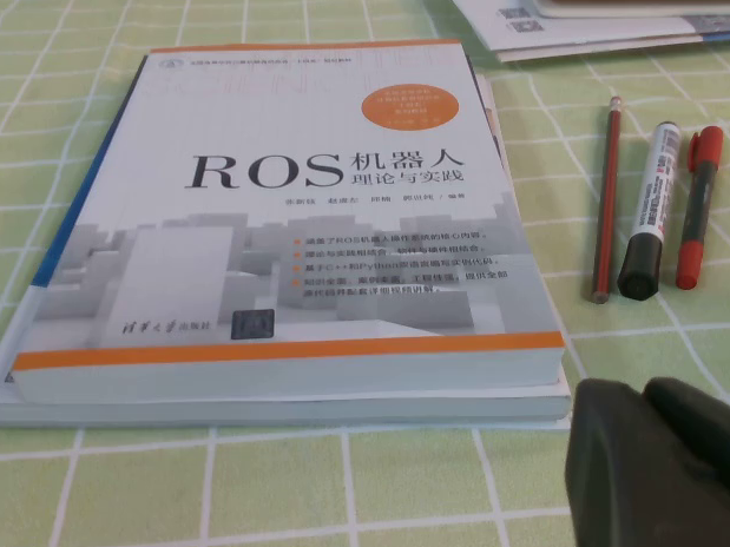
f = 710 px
Find the distance between the spot at pixel (452, 440) and the camera.
A. 41.2cm B. 26.0cm
B
How far does the camera sit from the spot at pixel (556, 243)?
A. 34.8cm B. 16.5cm
A
Is the spot at pixel (175, 377) or is the spot at pixel (665, 131) the farther one from the camera?
A. the spot at pixel (665, 131) B. the spot at pixel (175, 377)
A
Let me know the depth of the spot at pixel (156, 117).
A. 37.4cm B. 8.1cm C. 17.5cm D. 80.2cm
A
I'd like the distance from the camera to the spot at pixel (73, 216).
A. 31.3cm B. 8.3cm C. 16.1cm D. 4.2cm
A
does the spot at pixel (413, 229) sit further than 18cm away from the lens
A. Yes B. No
A
